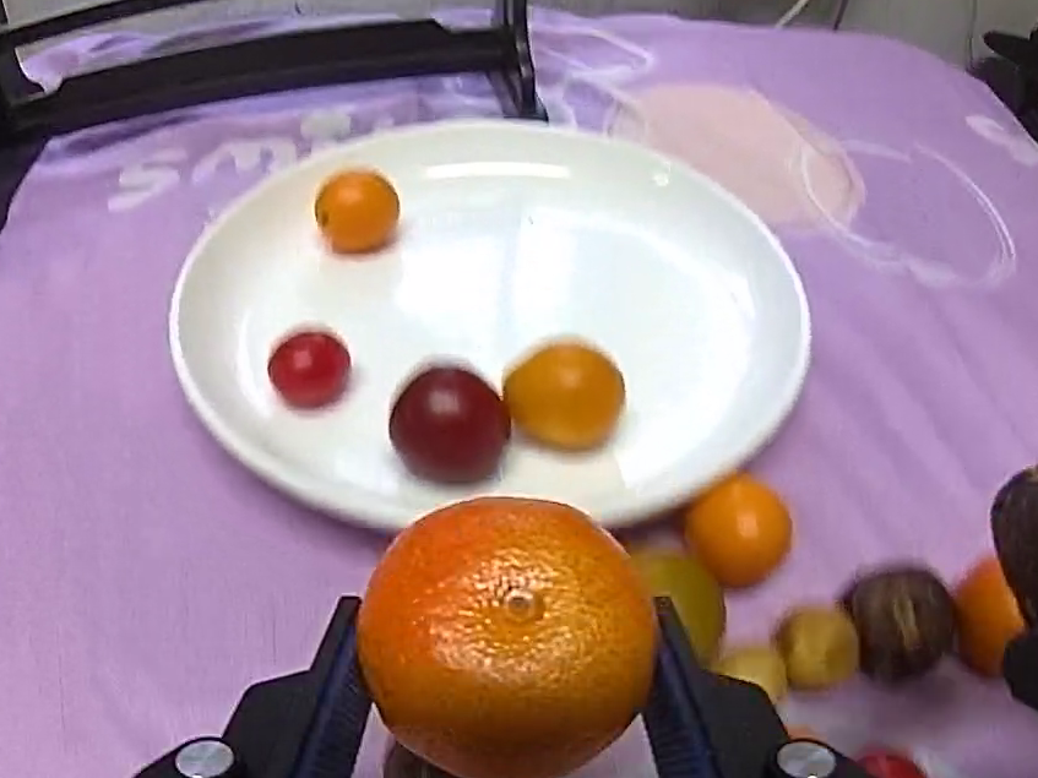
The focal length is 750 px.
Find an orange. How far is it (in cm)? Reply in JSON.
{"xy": [503, 624], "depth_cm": 9.5}
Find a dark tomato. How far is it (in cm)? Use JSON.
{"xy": [313, 364], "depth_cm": 26.2}
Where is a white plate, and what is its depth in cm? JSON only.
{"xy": [530, 232], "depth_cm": 35.5}
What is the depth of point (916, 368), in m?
0.31
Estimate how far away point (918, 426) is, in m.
0.29
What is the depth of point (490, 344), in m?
0.30
